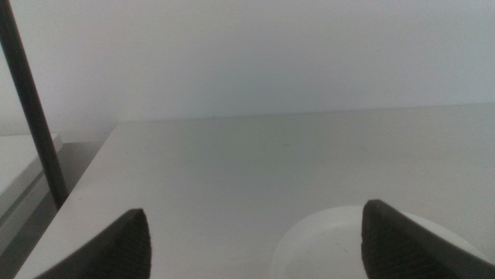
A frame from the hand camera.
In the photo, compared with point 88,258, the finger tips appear higher.
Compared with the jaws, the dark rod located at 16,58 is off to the left.
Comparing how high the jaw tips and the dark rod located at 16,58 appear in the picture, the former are lower.
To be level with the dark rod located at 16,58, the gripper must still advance 27 centimetres.
